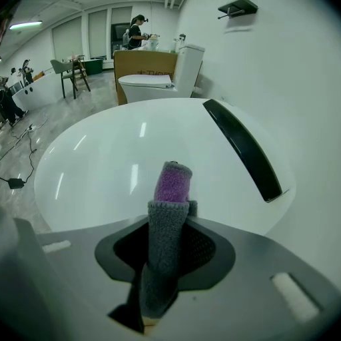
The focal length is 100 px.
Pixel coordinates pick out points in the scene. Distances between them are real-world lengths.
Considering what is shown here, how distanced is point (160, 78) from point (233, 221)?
1.004 metres

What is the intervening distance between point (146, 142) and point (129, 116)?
0.109 meters

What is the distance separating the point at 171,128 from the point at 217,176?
5.21 inches

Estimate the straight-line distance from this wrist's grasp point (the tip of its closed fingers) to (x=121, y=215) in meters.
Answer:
0.064

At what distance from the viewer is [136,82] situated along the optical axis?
54.5cm

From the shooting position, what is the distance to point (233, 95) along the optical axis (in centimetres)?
41.3

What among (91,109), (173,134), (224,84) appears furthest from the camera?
(91,109)

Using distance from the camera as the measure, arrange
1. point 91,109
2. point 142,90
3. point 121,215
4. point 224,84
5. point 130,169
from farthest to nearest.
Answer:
1. point 91,109
2. point 142,90
3. point 224,84
4. point 130,169
5. point 121,215

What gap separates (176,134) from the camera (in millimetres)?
194

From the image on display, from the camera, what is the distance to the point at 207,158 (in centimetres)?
16.7

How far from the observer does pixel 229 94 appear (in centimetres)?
44.4

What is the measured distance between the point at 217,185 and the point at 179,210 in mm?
91

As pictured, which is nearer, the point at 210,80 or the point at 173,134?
the point at 173,134

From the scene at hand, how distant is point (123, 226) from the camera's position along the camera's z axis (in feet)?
0.234

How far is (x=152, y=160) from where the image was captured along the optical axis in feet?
0.527

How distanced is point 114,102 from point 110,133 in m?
1.412

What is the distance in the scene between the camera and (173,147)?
0.177m

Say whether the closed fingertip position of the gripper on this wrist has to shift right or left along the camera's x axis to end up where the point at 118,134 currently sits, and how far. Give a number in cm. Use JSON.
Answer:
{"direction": "left", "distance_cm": 9.9}

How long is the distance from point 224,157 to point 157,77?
0.944 metres

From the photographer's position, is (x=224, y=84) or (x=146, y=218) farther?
(x=224, y=84)

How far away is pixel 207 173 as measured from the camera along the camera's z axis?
15.4 centimetres

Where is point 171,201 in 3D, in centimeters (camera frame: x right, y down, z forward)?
(0.0, 2.8, 8.9)

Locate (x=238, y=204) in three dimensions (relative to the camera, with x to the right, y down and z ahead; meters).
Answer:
(0.101, 0.051, 0.132)

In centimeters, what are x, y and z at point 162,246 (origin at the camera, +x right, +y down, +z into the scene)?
(-0.7, 6.7, 7.8)

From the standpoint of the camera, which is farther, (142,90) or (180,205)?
(142,90)

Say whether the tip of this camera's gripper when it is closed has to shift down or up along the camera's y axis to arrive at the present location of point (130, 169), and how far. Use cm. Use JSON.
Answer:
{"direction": "up", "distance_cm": 4.9}

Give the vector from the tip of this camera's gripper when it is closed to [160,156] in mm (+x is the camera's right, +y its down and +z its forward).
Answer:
(-6, -71, 58)
